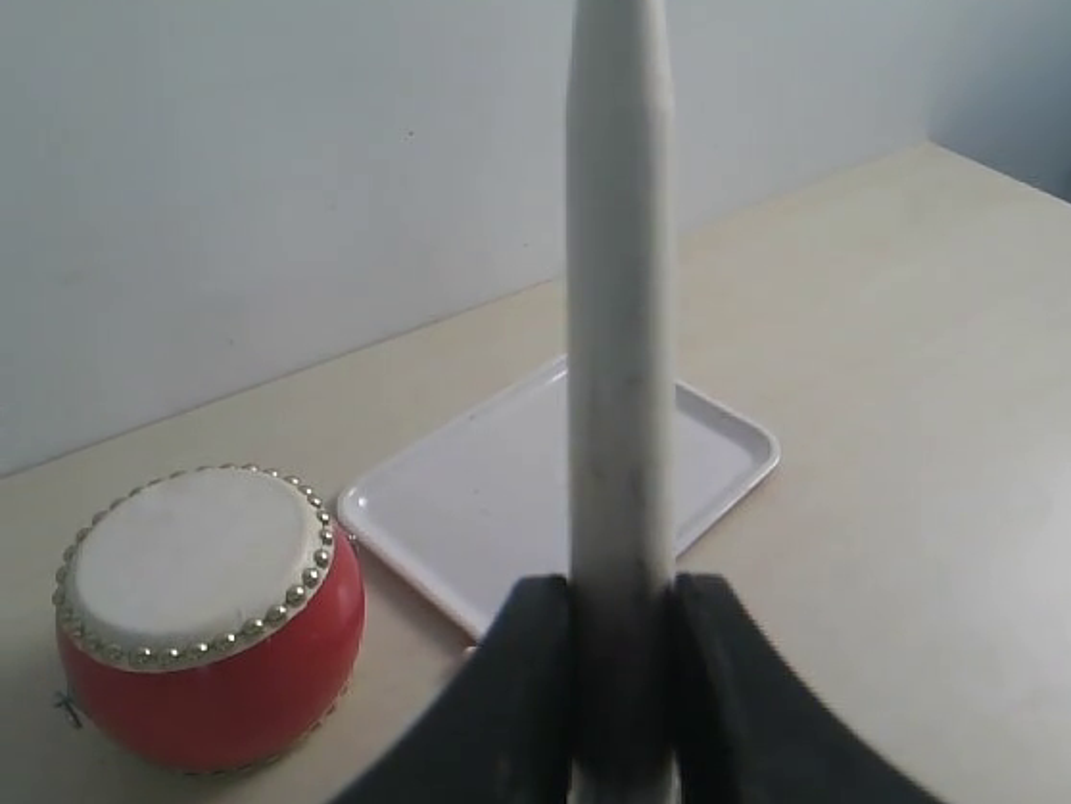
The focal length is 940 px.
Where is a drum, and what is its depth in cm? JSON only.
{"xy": [212, 607], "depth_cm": 42.1}
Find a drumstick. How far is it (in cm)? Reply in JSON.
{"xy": [620, 94], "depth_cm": 10.3}
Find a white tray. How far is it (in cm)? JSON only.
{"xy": [463, 511], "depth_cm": 61.0}
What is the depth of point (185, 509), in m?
0.465
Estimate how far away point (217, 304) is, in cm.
65.4
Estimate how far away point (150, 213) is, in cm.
59.3
